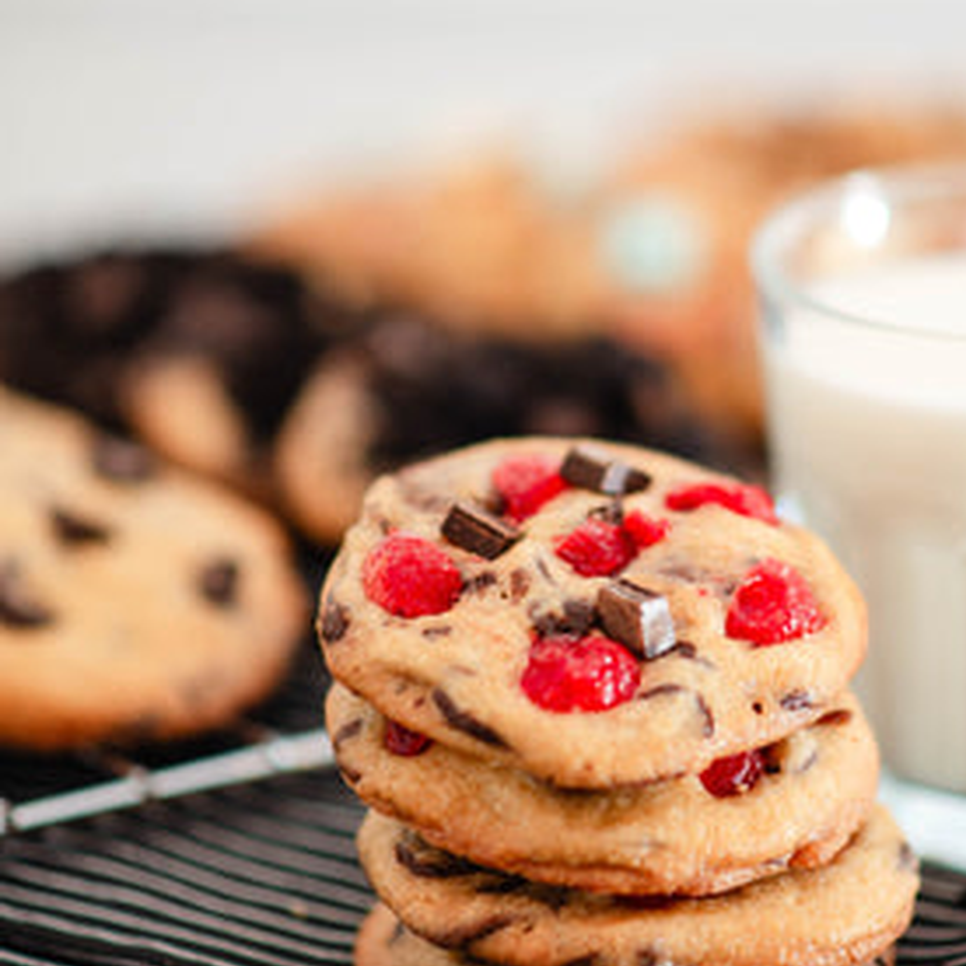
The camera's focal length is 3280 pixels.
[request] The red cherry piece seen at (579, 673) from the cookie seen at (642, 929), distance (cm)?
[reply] 3.5 cm
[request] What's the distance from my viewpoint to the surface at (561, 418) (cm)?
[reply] 58.9 cm
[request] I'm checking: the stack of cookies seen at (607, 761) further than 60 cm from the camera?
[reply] no
